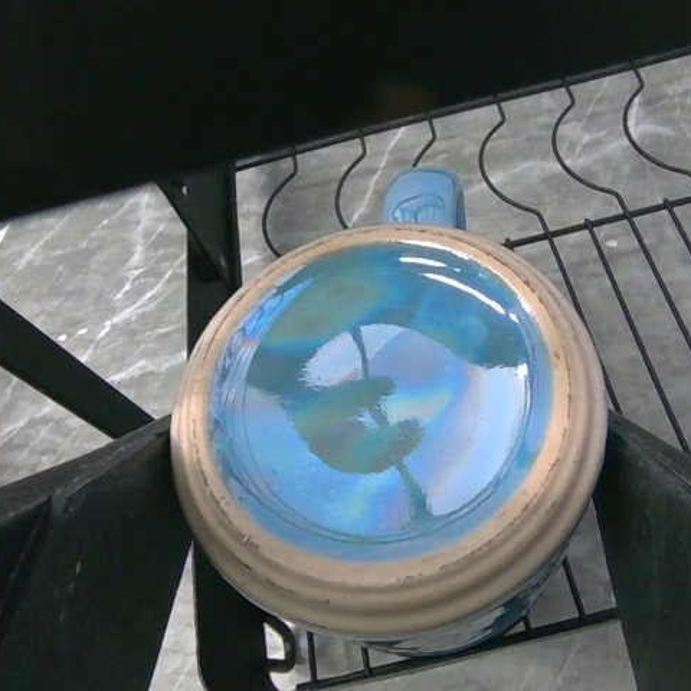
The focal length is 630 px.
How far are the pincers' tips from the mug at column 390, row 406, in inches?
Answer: 1.4 in
